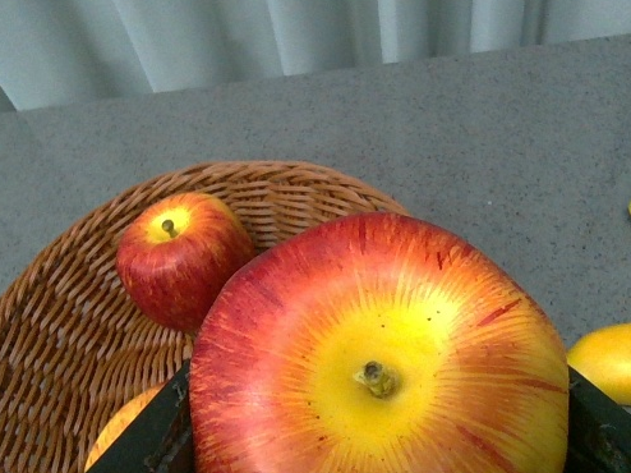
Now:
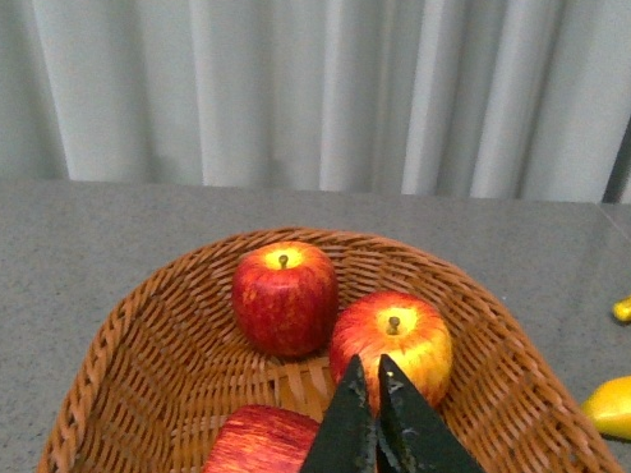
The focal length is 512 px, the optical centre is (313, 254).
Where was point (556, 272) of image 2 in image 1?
[564, 154]
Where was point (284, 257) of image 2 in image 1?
[168, 222]
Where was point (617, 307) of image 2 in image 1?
out of view
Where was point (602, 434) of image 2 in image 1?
hidden
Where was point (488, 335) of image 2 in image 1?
hidden
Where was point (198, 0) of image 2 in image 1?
out of view
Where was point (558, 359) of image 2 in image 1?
[544, 288]
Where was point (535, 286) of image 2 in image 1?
[533, 180]
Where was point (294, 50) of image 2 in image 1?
out of view
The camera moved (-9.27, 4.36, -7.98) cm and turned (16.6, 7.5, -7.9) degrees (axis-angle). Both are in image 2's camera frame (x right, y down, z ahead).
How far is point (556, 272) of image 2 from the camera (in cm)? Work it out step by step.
Same point in image 1: (564, 154)
Lens distortion: small
Corrected for the turn = (564, 154) rotated by (-16.6, -7.5, 7.9) degrees = (485, 334)
Disparity in x = 485 - 556 = -71 px
Pixels from centre = 485 - 313 = 172 px
Depth = (focal length * move right - pixels from centre * move ahead) / disparity = (512 * (-9.27) - 172 * (-7.98)) / (-71) = (-4746.24 - (-1372.56)) / (-71) = -3373.68 / (-71) = 47.5 cm
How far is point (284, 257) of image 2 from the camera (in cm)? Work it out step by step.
Same point in image 1: (168, 222)
Lens distortion: small
Corrected for the turn = (168, 222) rotated by (-16.6, -7.5, 7.9) degrees = (84, 348)
Disparity in x = 84 - 284 = -200 px
Pixels from centre = 84 - 313 = -229 px
Depth = (focal length * move right - pixels from centre * move ahead) / disparity = (512 * (-9.27) - (-229) * (-7.98)) / (-200) = (-4746.24 - 1827.42) / (-200) = -6573.66 / (-200) = 32.9 cm
